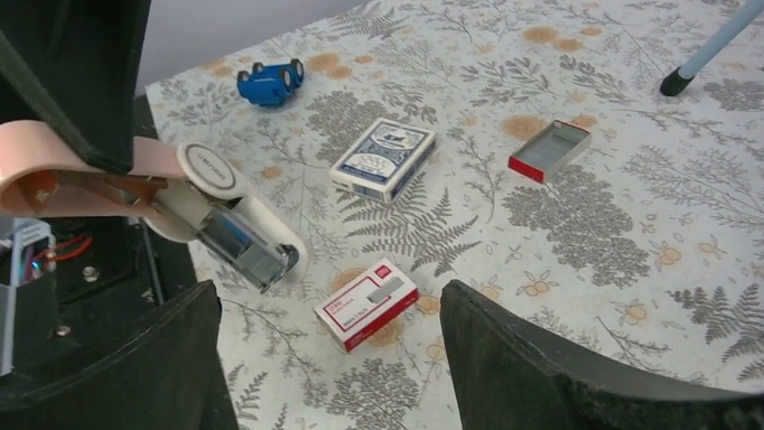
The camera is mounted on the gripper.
Which of these is closer to the viewer: the blue toy car or the red-and-white box at <376, 296>?
=> red-and-white box
From end to end, how long is the red-and-white box at <376, 296> (mm)? Leave out the unit.
=> 69
What's the minimum gripper opening that fits around the blue toy car (mm)? Leave out the unit.
=> 49
Report the depth value at the blue patterned box at <373, 170>. I need it in mm. Leave out the unit.
=> 435
will need to grip the red-and-white box at <376, 296>, how wide is it
I need it in mm. Leave out the unit.
=> 40
